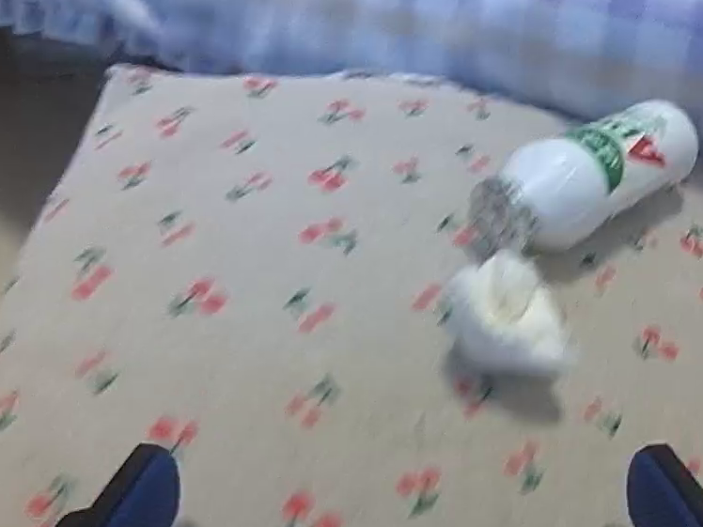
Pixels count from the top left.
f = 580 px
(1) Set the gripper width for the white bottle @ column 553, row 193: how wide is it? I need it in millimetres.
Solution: That'd be about 33 mm.
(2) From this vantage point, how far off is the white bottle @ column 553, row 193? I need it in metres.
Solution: Looks like 0.174 m.
